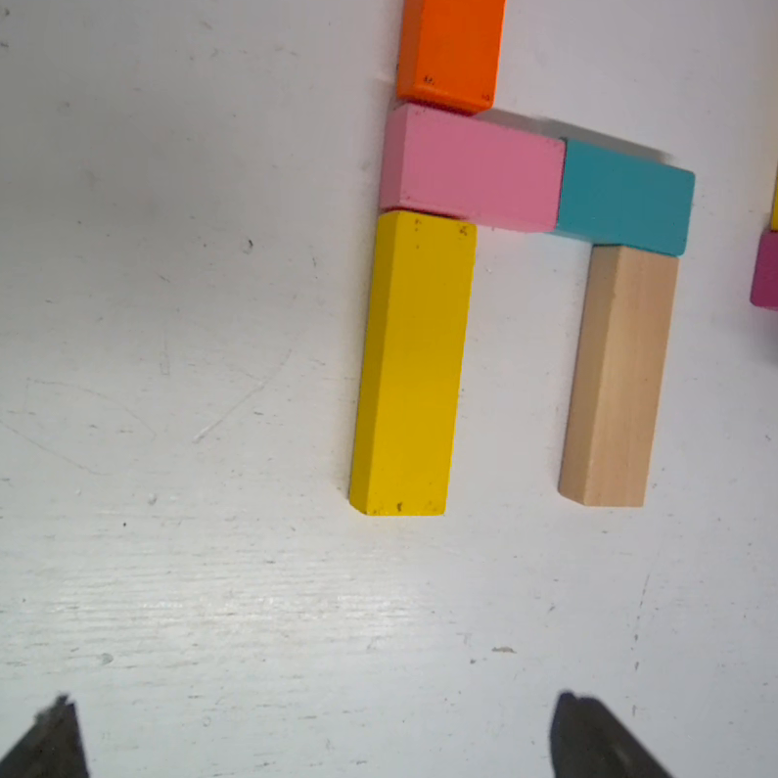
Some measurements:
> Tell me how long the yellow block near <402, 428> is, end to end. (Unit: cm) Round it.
9
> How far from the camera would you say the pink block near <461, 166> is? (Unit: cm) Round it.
20
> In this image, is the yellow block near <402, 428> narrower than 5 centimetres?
yes
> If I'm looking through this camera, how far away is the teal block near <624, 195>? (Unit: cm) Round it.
23
